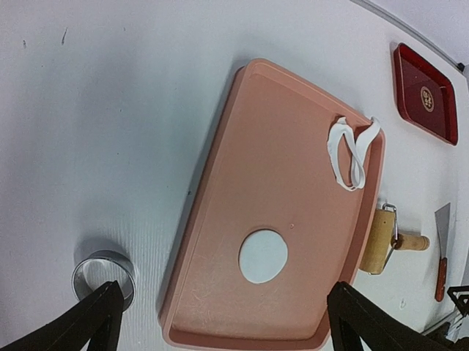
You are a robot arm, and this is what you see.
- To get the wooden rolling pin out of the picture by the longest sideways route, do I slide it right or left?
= left
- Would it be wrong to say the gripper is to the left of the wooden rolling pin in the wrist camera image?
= no
